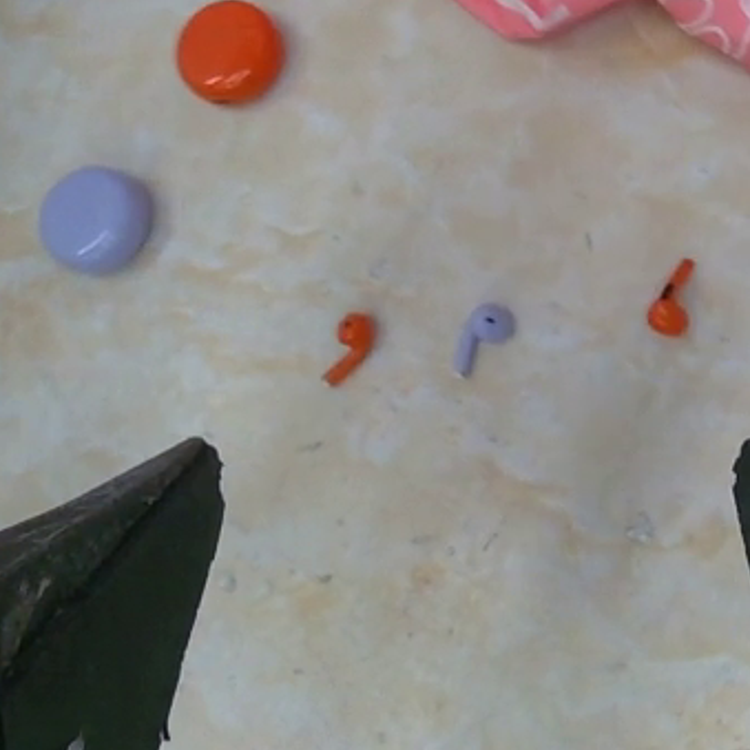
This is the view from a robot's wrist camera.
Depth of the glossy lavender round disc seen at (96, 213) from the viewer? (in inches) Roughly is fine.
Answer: 15in
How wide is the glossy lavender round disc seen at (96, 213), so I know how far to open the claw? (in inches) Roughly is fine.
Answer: 2in
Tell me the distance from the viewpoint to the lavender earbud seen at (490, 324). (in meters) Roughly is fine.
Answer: 0.35m
